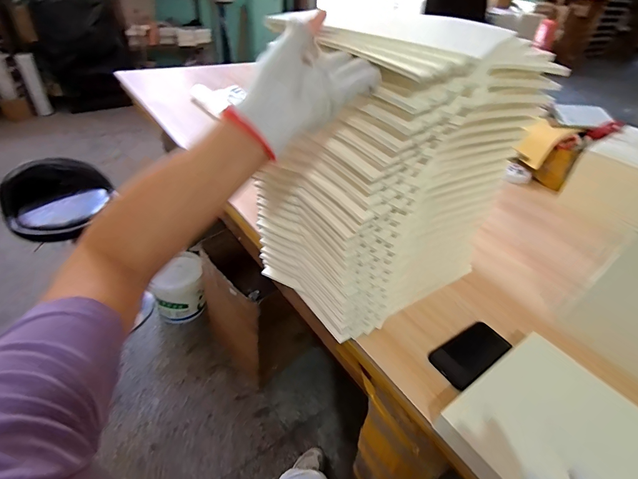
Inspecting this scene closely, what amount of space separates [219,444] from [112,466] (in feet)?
1.067

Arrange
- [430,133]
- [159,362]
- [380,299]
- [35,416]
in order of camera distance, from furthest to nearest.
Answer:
[159,362] → [380,299] → [430,133] → [35,416]

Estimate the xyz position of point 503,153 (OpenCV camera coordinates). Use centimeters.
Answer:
(30.4, -14.2, 58.7)

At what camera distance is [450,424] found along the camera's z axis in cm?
48.3

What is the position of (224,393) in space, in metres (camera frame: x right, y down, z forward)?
(-0.353, 0.572, 1.320)

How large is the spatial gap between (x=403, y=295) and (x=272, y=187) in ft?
1.038

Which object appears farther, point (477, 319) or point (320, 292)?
point (477, 319)

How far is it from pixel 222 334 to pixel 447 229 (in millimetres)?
1138

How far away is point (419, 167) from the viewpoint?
446 mm

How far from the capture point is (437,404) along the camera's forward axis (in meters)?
0.542

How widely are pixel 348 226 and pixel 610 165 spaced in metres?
0.804

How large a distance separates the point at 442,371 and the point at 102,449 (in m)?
1.198

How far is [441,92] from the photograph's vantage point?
1.189ft

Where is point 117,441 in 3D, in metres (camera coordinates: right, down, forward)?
(-0.674, 0.673, 1.188)

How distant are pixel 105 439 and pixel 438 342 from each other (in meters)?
1.199

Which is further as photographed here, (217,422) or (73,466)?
(217,422)

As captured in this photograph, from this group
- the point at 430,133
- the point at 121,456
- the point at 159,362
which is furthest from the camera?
the point at 159,362

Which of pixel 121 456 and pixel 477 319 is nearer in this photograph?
pixel 477 319

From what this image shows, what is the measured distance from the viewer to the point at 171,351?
1419 mm

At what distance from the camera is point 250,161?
0.317 meters

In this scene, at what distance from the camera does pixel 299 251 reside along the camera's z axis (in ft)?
2.067

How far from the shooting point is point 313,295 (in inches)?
25.17
